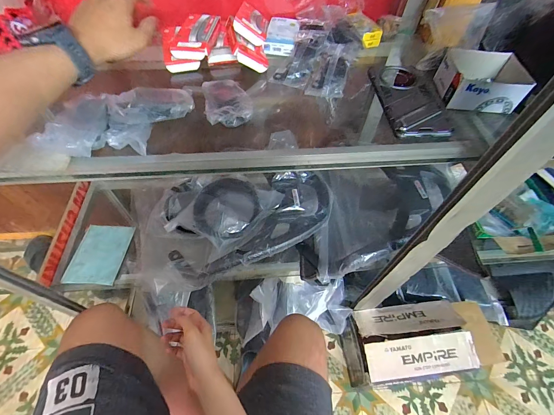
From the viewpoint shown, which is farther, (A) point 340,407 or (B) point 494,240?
(A) point 340,407

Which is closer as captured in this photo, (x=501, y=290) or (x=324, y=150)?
(x=324, y=150)

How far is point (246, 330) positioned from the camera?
915mm

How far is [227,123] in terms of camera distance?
1.212ft

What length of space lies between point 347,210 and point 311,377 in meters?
0.379

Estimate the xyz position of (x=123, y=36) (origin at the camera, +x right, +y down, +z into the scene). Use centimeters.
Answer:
(-19.9, -22.2, 35.6)

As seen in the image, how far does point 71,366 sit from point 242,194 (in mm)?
456

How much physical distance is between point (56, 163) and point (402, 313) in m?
0.893

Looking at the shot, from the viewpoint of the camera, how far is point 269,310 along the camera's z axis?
2.755ft

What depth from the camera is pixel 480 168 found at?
1.107 feet

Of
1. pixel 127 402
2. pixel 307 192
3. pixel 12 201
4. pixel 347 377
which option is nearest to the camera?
pixel 127 402

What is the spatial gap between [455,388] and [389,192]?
2.283 feet

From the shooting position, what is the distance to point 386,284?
0.653 metres

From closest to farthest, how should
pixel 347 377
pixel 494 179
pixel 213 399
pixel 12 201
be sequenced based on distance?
pixel 494 179, pixel 213 399, pixel 347 377, pixel 12 201

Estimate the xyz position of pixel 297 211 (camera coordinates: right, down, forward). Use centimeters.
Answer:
(4.6, 1.0, 62.5)

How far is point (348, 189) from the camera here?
0.746m

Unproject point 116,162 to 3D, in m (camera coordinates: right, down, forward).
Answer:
(-0.201, -0.057, 0.344)

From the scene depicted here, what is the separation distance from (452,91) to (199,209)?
53.9 cm

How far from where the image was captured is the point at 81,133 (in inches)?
12.69

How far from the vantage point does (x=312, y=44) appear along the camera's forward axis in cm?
45.6

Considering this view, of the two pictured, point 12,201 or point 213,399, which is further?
point 12,201

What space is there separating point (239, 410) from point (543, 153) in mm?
510

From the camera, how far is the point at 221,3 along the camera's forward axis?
1.756ft
